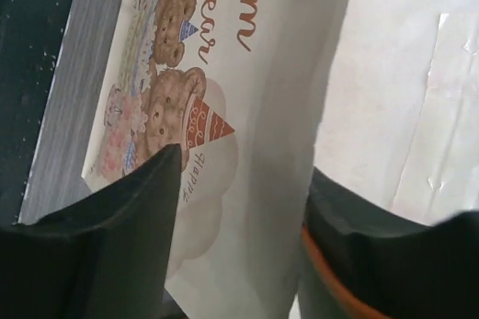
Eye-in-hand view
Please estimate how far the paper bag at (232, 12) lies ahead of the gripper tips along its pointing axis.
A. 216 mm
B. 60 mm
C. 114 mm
B. 60 mm
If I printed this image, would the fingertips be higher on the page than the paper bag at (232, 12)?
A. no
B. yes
A. no
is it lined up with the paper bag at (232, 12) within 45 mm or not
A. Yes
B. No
A. Yes
